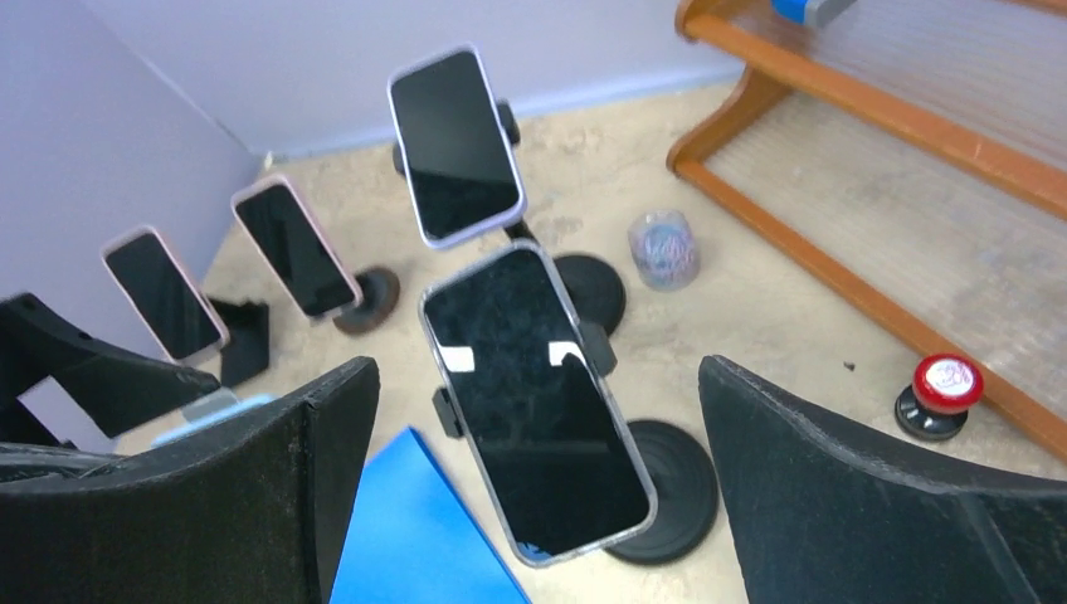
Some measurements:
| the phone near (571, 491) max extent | 14.9 cm |
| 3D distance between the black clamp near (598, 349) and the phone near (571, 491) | 6.9 cm |
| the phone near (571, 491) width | 7.3 cm |
